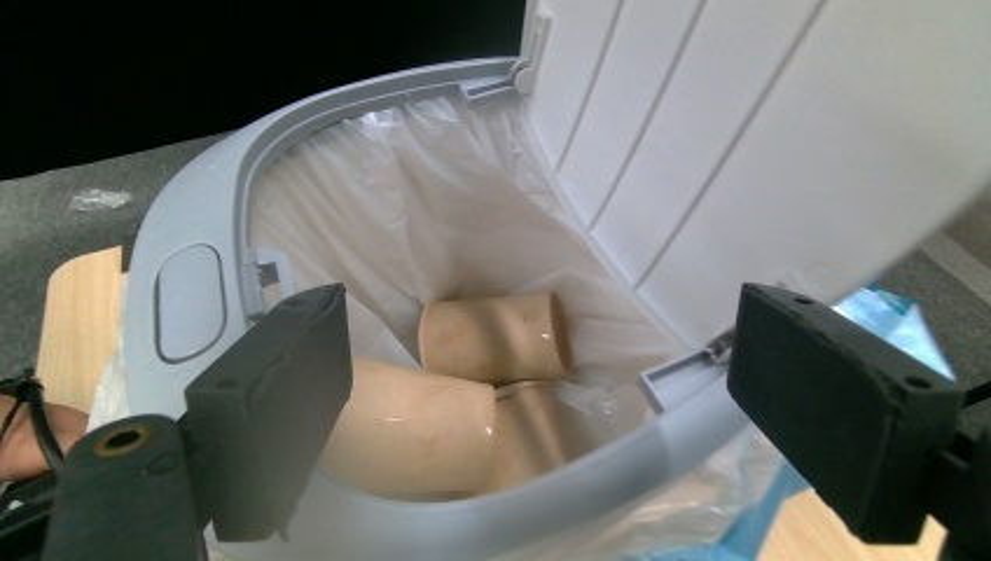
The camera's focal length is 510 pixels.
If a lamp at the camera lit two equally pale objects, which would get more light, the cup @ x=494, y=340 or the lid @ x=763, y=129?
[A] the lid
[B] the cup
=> A
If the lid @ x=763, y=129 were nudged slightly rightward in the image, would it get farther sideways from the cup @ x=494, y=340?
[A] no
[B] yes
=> B
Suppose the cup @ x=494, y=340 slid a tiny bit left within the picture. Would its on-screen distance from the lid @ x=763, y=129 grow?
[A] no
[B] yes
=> B
